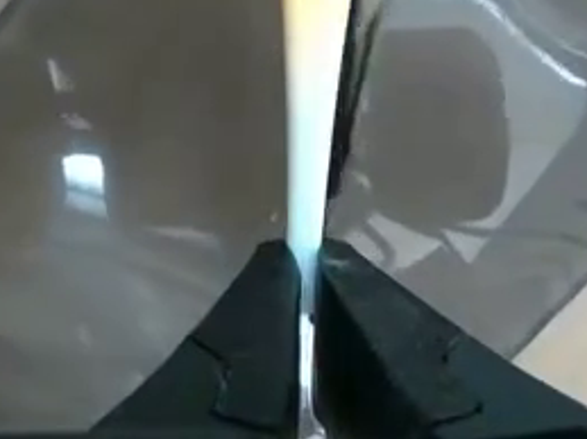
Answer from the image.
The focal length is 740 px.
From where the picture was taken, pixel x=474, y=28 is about 5.3in away.
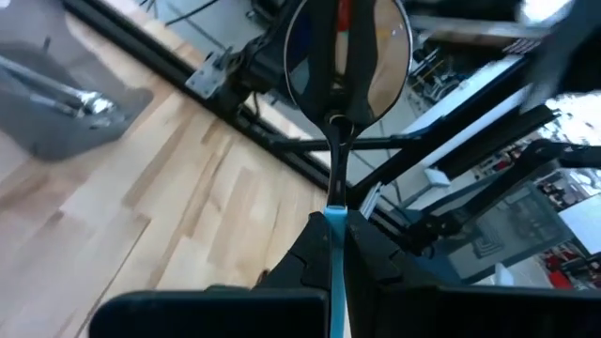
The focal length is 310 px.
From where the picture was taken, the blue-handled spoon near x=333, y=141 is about 4.3in away.
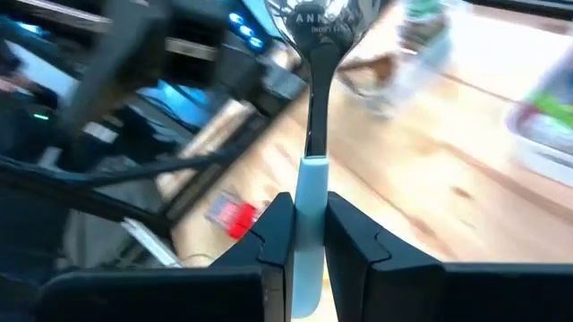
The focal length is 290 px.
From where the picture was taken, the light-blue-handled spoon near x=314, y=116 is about 3.7in away.
